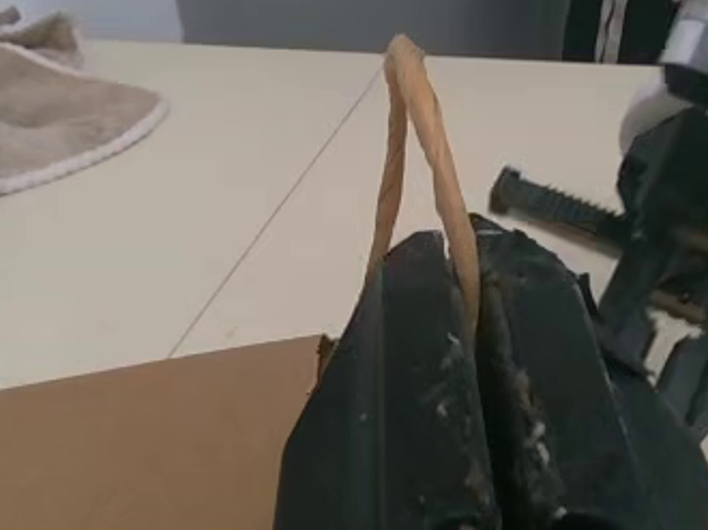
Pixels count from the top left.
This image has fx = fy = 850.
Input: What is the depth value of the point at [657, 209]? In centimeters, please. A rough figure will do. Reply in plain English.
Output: The estimated depth of the point at [657, 209] from the camera is 20 centimeters.
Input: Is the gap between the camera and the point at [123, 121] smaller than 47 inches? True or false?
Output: True.
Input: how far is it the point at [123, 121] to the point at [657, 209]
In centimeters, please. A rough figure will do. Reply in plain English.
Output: The distance of the point at [123, 121] from the point at [657, 209] is about 58 centimeters.
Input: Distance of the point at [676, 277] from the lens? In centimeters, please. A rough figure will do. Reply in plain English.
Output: The distance from the camera to the point at [676, 277] is 21 centimeters.
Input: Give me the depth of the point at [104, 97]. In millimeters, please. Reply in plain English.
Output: The distance from the camera to the point at [104, 97] is 741 millimeters.
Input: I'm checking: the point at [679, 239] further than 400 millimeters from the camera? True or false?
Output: False.
